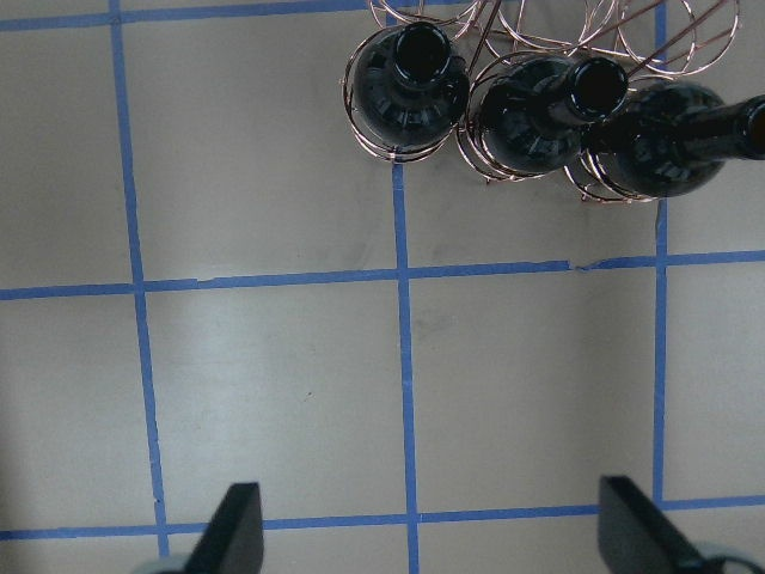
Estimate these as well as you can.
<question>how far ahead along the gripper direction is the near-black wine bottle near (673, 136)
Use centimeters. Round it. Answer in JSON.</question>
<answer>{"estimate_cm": 16}</answer>
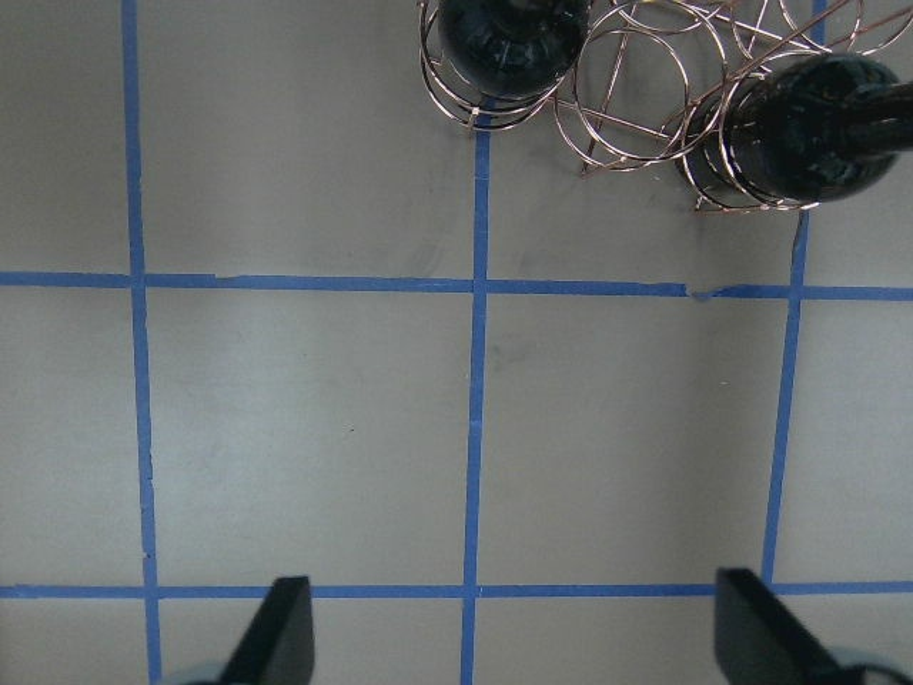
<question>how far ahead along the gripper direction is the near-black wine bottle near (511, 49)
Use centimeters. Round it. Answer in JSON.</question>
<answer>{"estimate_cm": 15}</answer>
